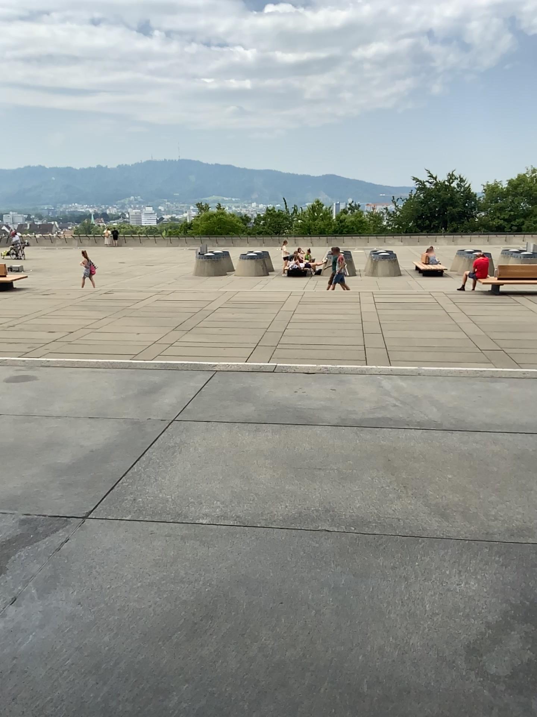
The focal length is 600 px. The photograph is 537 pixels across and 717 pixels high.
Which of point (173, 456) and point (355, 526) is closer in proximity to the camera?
point (355, 526)

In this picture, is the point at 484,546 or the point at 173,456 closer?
the point at 484,546

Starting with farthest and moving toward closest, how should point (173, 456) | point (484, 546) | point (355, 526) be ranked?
point (173, 456), point (355, 526), point (484, 546)

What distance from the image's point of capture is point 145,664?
1837 millimetres

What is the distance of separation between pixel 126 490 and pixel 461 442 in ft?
6.59

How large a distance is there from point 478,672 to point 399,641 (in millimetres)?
245

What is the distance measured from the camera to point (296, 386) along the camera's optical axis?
4902 millimetres

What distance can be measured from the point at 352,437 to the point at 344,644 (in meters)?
1.91

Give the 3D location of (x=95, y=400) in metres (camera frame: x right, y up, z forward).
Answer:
(-1.30, -0.33, 4.45)

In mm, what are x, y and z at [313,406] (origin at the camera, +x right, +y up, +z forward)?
(320, -365, 4379)

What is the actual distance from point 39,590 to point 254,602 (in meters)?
0.81

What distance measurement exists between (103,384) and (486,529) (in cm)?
329

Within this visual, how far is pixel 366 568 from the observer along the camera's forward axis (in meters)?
2.33

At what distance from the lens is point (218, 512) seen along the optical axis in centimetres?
278

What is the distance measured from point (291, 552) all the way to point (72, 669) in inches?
37.2

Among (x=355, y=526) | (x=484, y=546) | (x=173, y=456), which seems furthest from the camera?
(x=173, y=456)

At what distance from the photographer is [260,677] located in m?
1.77

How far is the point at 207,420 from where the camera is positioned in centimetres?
407

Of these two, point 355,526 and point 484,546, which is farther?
point 355,526

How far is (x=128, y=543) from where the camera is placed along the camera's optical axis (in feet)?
8.25

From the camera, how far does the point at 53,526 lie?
2.66m

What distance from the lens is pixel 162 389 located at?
189 inches

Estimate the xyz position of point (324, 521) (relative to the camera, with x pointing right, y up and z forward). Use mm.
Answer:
(248, -744, 2699)
